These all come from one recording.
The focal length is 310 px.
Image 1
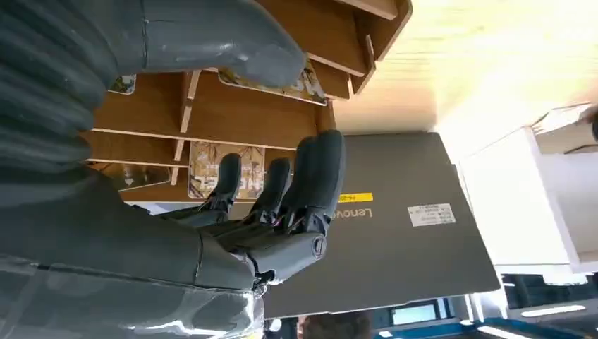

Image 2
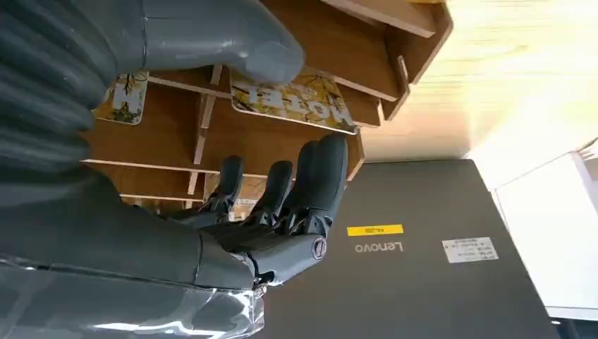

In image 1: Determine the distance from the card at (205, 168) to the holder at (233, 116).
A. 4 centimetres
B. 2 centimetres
A

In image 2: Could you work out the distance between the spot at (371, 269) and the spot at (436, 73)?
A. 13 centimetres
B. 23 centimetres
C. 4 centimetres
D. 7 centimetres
B

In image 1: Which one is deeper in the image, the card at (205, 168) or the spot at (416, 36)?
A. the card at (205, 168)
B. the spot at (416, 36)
B

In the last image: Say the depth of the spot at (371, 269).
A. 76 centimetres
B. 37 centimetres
B

